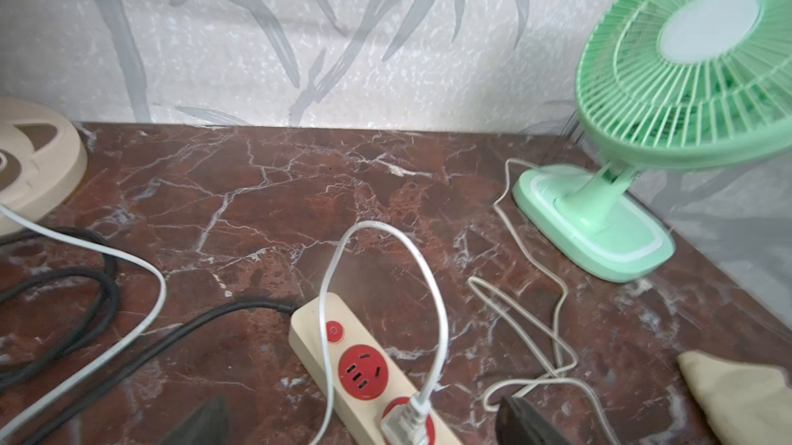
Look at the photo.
[request] If the picture were mirrored vertically, on which side of the red button near (333, 329) would the green desk fan near (701, 77) show up, left or right?
[reply] right
[request] Wiping the photo from its left edge toward its right edge, which gets reached sooner, the red button near (333, 329) or the green desk fan near (701, 77)?
[reply] the red button
